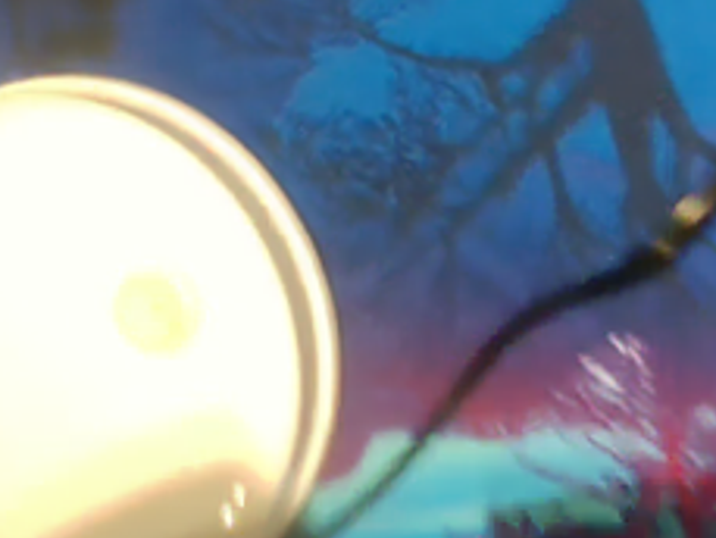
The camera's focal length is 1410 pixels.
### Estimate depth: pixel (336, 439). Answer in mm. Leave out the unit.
359

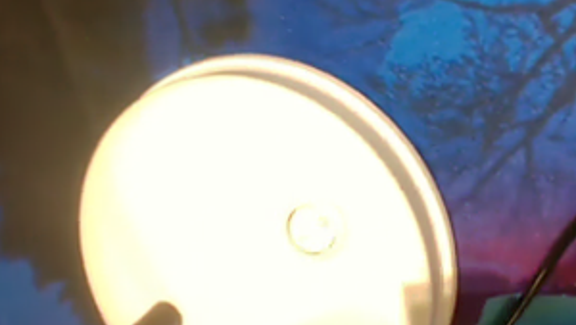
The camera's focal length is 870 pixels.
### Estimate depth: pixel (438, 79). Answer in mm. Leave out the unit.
277

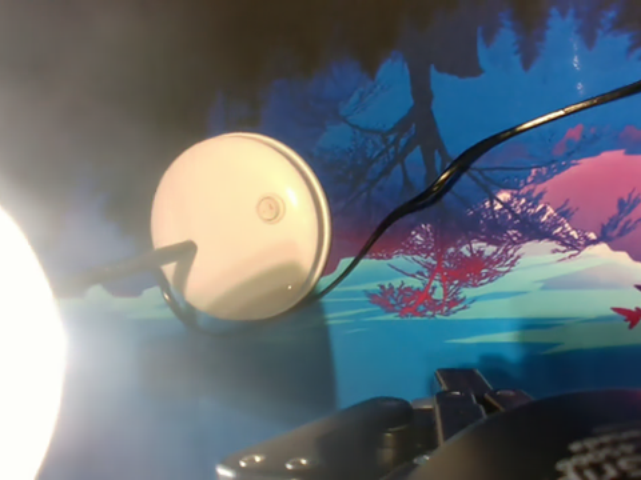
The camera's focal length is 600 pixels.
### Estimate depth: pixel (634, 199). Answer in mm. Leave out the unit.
376

